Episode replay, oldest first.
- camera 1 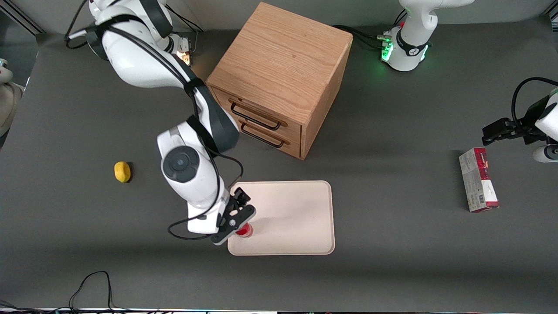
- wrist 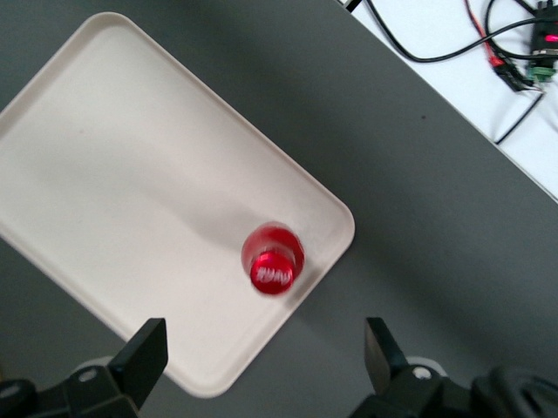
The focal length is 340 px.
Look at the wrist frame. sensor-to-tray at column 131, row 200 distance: 374 millimetres.
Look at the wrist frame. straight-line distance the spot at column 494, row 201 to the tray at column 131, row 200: 423 millimetres.
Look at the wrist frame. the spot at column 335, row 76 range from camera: 389 millimetres.
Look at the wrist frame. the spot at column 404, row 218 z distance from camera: 392 millimetres.
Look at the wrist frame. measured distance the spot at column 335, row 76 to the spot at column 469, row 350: 359 millimetres.
